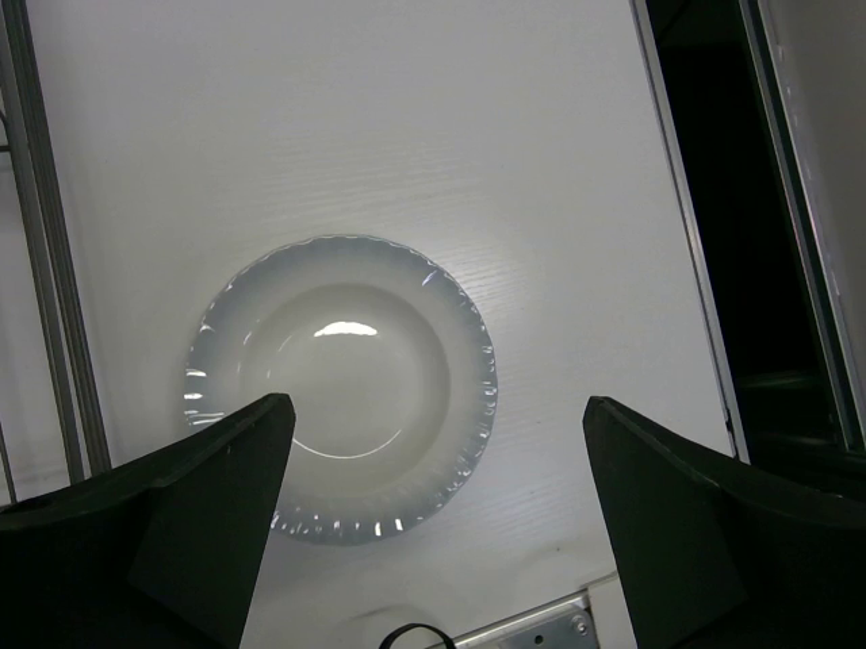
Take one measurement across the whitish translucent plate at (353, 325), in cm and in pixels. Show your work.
Actual size: about 18.2 cm
Opposite edges: (251, 265), (444, 503)
Apparent size = sqrt((444 - 251)^2 + (503 - 265)^2) = 306 px
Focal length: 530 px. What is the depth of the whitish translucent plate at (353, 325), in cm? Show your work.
Distance from the camera = focal length * actual size / apparent size = 530 * 18.2 / 306 = 31.5 cm
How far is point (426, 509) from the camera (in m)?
0.323
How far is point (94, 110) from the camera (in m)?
0.316
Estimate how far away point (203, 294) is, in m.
0.326
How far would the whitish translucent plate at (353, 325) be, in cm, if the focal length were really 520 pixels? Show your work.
Distance from the camera = focal length * actual size / apparent size = 520 * 18.2 / 306 = 30.9 cm
